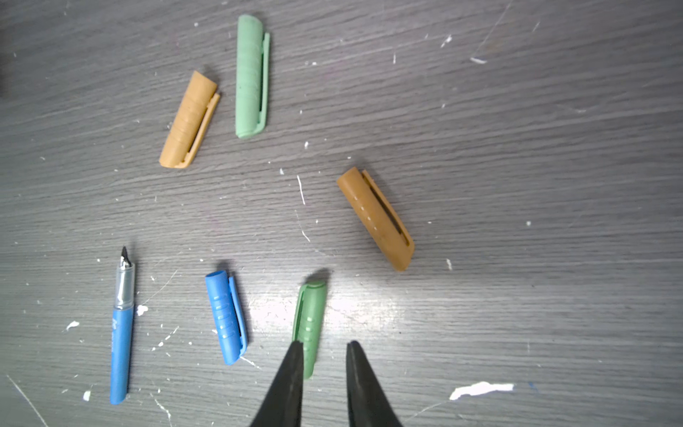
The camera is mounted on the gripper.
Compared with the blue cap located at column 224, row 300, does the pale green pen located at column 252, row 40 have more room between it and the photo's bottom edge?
Yes.
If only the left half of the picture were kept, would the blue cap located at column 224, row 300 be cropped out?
No.
